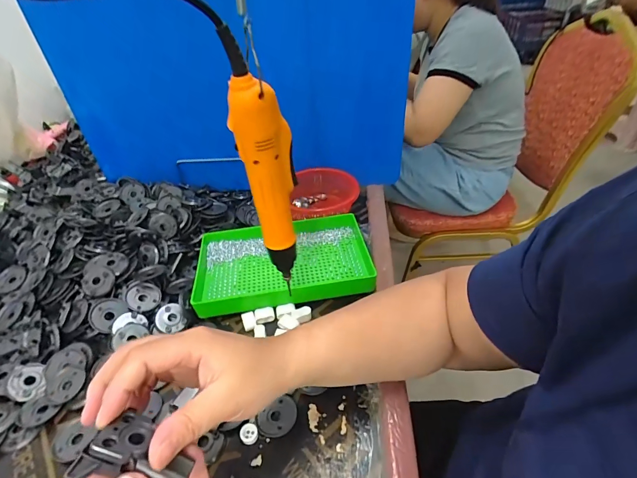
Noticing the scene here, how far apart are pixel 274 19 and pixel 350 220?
0.326m

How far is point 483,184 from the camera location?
0.980 metres

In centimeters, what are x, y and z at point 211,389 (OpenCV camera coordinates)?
(-7.5, 10.5, 24.3)

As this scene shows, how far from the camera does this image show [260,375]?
0.867 feet

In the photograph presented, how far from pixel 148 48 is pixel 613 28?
1.129 meters

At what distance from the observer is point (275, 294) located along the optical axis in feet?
1.493

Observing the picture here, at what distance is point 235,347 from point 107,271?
12.09 inches

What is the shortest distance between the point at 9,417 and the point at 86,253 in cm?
21.5

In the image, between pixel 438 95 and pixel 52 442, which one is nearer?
pixel 52 442

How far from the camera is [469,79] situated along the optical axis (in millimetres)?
834

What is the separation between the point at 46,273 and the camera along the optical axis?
1.633ft

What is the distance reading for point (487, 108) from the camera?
0.873 metres

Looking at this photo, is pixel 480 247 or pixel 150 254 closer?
pixel 150 254

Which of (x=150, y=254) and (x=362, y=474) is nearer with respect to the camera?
(x=362, y=474)

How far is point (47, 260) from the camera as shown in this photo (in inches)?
20.37

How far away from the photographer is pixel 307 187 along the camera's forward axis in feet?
2.165

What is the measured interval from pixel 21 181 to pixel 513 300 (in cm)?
96.2

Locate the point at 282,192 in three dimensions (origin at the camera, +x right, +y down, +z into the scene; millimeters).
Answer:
(-33, -42, 317)

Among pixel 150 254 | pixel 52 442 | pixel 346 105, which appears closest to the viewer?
pixel 52 442

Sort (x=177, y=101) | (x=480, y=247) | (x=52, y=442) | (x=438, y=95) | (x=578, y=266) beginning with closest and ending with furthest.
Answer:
(x=578, y=266), (x=52, y=442), (x=177, y=101), (x=438, y=95), (x=480, y=247)

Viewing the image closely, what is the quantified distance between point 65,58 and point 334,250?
1.737 ft

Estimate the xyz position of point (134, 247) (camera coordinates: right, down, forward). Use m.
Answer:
(-0.277, 0.012, 0.523)

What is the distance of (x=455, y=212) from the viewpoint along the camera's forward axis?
3.339ft
